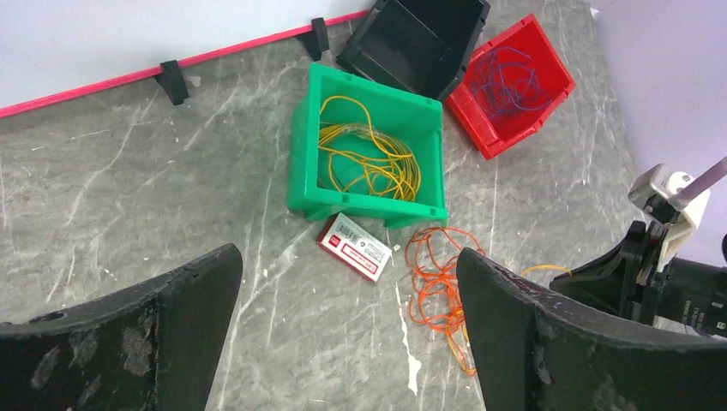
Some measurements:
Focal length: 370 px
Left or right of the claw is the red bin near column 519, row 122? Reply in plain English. Should be right.
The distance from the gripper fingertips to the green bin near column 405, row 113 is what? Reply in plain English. About 0.260 m from the green bin near column 405, row 113.
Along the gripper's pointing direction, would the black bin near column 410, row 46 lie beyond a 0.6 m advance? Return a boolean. False
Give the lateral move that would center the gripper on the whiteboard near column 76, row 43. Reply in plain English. From here, 0.202 m left.
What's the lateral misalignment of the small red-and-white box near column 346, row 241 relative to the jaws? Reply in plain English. Roughly 0.010 m left.
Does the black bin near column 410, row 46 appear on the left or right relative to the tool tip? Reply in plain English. Right, judging by the image.
